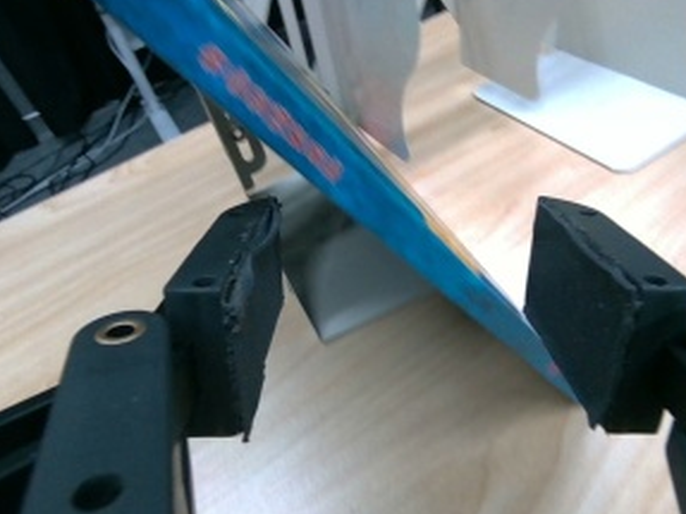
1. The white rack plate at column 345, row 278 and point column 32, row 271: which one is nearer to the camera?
The white rack plate at column 345, row 278 is closer to the camera.
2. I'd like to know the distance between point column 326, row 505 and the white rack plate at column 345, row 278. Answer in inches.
Close to 4.5in.
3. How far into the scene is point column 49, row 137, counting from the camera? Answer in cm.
Maybe 195.6cm.
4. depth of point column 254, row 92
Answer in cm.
7.3cm or so.
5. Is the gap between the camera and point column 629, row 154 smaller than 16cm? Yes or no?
no
